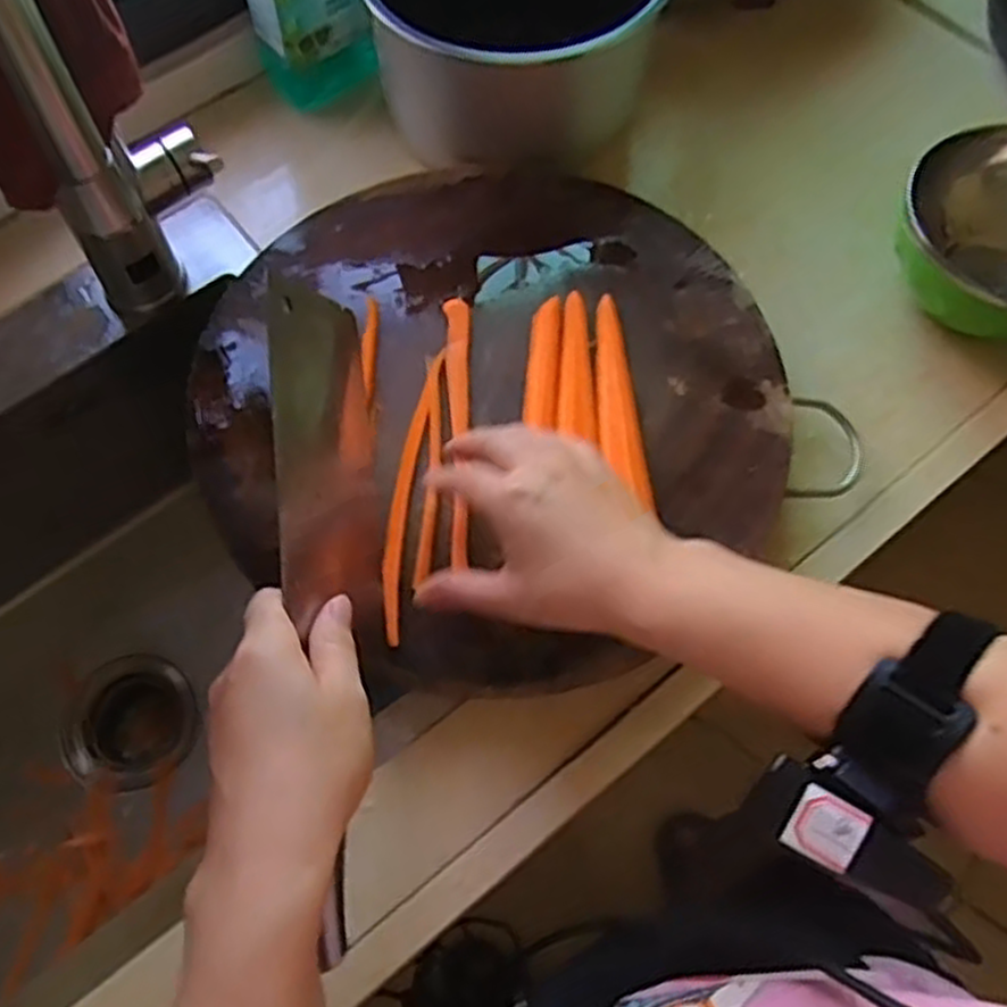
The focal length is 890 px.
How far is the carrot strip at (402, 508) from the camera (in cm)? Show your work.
Edge pixels: (443, 348), (387, 644)
Real size ≈ 17.7 cm
Apparent size = √((443 − 387)² + (644 − 348)²) = 301 px
Depth = focal length × real size / apparent size = 890 × 17.7 / 301 = 52.3 cm
